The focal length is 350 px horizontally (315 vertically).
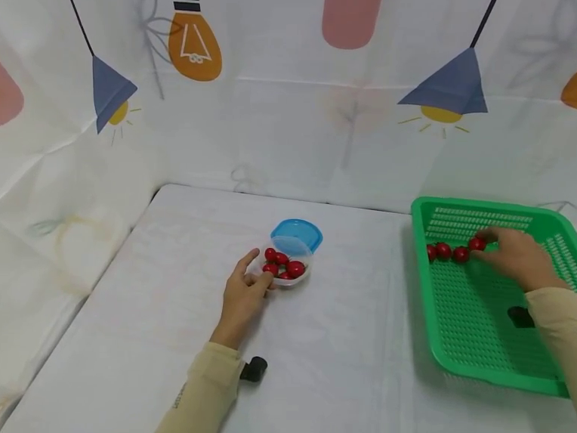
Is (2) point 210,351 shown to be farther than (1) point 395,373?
No

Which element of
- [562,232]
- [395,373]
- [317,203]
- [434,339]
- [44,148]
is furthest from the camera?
[317,203]

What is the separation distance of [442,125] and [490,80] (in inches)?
3.91

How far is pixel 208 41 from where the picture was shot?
1.753ft

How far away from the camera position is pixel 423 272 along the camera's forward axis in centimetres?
56.4

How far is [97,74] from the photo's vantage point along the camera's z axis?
50.5 cm

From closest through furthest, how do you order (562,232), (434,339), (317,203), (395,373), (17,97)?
1. (17,97)
2. (434,339)
3. (395,373)
4. (562,232)
5. (317,203)

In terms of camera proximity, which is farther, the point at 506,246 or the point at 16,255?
the point at 506,246

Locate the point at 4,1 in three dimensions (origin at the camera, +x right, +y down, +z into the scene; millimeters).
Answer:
(-317, -267, 351)

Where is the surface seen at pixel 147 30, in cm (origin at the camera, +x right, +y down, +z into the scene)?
(-23.4, -34.1, 53.9)

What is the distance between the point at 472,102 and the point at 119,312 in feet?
2.314

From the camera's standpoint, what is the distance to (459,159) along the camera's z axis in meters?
0.653

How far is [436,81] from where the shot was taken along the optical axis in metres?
0.539

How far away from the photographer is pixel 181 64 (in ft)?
1.901

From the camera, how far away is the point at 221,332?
49.6cm

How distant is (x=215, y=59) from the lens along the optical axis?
0.552m

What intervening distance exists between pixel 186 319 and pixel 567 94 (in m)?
0.711

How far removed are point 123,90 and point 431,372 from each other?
0.723 m

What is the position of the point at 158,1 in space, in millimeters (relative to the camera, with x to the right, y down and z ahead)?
(-201, -370, 504)

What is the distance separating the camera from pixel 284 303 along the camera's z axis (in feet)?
2.091

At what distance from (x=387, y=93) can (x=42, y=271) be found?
2.055ft

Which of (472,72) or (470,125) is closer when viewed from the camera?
(472,72)

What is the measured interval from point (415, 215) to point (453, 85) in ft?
0.816
